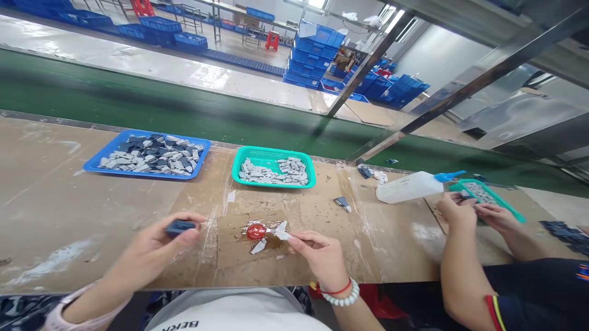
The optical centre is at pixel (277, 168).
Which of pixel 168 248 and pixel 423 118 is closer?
pixel 168 248

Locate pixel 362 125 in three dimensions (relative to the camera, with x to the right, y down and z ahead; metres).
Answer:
(0.477, -0.318, 0.827)

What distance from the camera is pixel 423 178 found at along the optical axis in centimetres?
38.0

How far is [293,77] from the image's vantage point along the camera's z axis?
1695 mm

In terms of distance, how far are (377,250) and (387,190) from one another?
213mm

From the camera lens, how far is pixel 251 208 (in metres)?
0.35

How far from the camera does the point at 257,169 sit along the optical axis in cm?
40.9

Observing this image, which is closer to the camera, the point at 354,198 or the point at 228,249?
the point at 228,249

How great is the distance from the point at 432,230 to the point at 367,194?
23.8 centimetres

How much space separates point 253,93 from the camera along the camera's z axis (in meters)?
0.75

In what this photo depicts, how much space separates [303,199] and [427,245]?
0.39m

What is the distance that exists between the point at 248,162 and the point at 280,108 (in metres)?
0.49

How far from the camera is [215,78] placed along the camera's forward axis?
0.76 metres

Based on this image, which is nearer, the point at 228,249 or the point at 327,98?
the point at 228,249

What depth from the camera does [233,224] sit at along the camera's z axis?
31.7 centimetres

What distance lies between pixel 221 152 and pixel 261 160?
0.12m

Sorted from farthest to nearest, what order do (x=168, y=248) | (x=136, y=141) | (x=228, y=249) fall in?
(x=136, y=141) > (x=228, y=249) > (x=168, y=248)

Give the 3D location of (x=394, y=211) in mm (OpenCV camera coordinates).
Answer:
(368, 180, 462)

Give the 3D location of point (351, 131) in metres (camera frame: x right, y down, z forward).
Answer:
(0.384, -0.257, 0.762)

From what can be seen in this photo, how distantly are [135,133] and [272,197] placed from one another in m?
0.44

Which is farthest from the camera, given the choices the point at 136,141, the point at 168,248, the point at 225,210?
the point at 136,141

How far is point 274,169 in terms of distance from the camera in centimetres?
44.4

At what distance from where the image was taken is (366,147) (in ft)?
1.53
